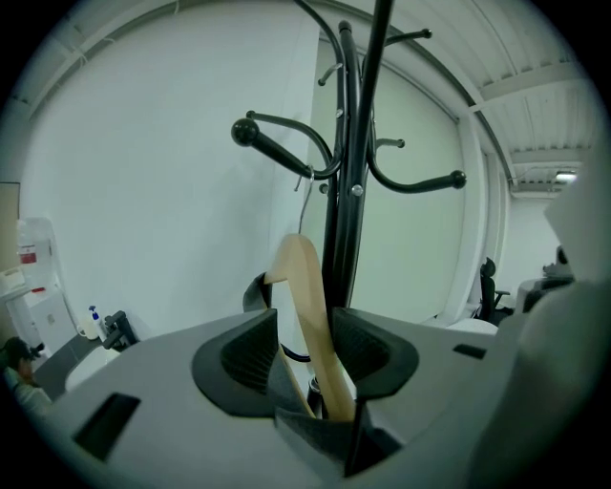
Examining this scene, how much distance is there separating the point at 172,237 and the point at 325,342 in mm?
503

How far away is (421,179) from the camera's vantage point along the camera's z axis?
70.0cm

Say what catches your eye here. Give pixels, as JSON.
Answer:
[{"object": "wooden hanger", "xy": [308, 307]}]

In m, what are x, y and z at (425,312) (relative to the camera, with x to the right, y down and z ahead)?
(0.974, 0.574, 0.918)

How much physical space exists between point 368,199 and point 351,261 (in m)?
0.57

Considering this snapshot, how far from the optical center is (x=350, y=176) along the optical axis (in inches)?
5.70

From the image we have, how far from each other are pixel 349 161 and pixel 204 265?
461 mm

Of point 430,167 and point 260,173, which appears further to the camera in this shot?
point 430,167

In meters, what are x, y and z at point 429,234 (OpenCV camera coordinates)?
(0.799, -0.056, 0.775)

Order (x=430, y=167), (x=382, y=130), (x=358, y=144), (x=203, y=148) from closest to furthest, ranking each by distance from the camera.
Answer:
(x=358, y=144) < (x=203, y=148) < (x=382, y=130) < (x=430, y=167)

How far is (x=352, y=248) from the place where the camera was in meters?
0.16

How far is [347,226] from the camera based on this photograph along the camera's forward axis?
0.16 m

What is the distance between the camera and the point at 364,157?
0.14 meters

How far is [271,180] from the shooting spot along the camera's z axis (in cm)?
39.4

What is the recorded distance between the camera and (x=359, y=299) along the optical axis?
2.313 ft

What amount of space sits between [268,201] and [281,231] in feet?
0.32

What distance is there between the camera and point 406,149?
650 millimetres
